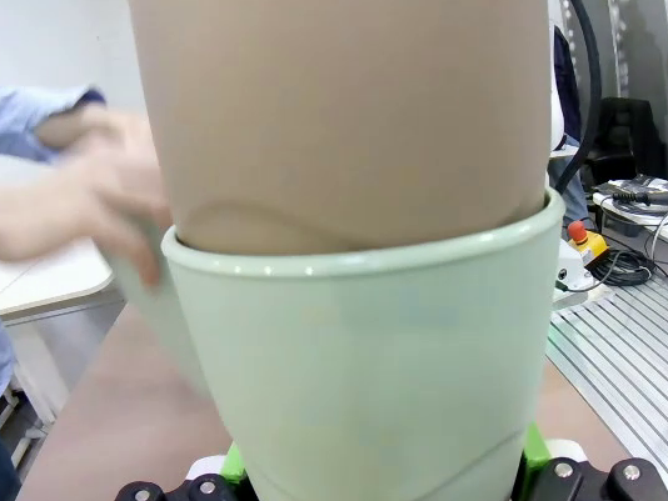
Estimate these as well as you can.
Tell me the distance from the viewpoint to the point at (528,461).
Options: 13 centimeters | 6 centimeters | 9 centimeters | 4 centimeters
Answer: 9 centimeters
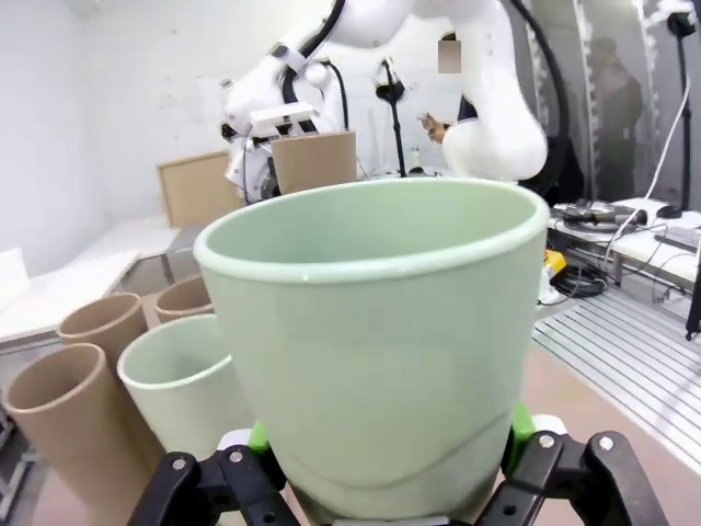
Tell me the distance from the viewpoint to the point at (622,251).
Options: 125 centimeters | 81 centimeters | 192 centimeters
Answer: 81 centimeters
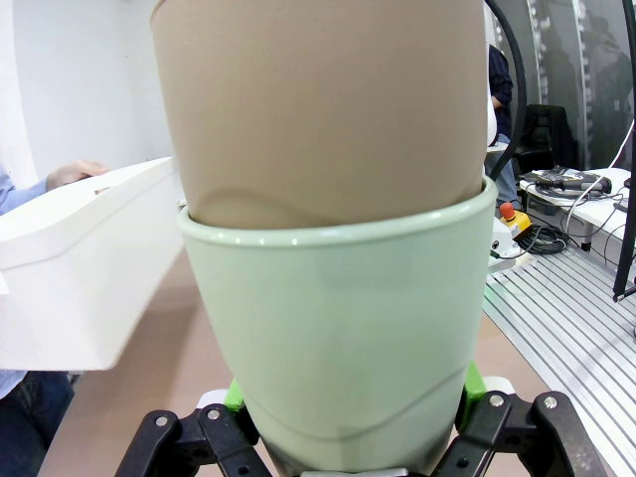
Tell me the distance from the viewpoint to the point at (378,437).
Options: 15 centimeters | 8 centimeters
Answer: 8 centimeters
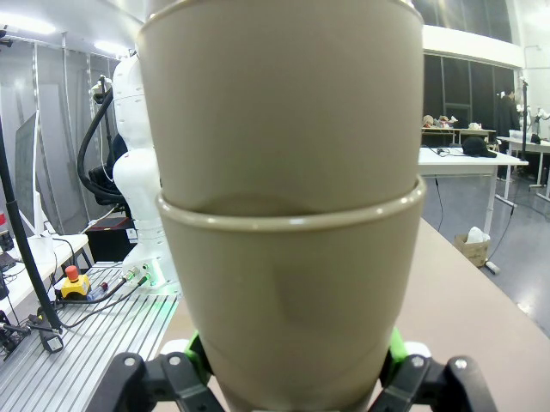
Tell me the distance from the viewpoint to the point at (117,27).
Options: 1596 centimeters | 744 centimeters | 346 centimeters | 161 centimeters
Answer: 346 centimeters
